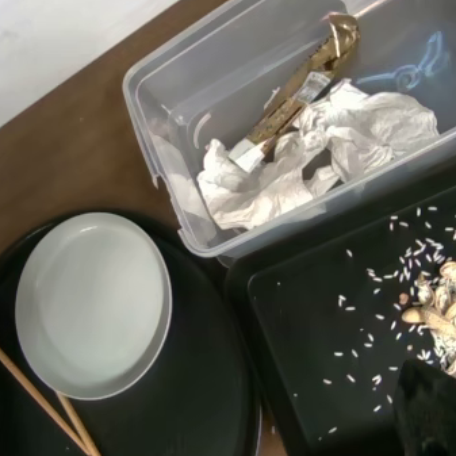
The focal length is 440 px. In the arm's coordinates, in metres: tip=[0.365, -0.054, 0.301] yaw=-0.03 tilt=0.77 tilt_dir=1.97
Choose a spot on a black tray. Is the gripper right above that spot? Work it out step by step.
Black tray: at (288, 280)
Spot straight below the gripper: (322, 345)
Offset right in the picture ≈ -0.024 m
Offset up in the picture ≈ 0.055 m
Picture right, in the arm's axes = (cos(yaw), sin(yaw)) = (cos(-0.03), sin(-0.03)) = (1.000, -0.030)
Picture up, in the arm's axes = (-sin(yaw), cos(yaw)) = (0.030, 1.000)
Move = offset right × picture right + offset up × picture up = -0.024 × (1.000, -0.030) + 0.055 × (0.030, 1.000) = (-0.022, 0.056) m
Target = tip + move = (0.365, -0.054) + (-0.022, 0.056) = (0.343, 0.002) m
Distance to move = √((-0.022)² + 0.056²) = 0.060 m
Lined up (within 0.02 m)? 0.060 ≥ 0.02, so no
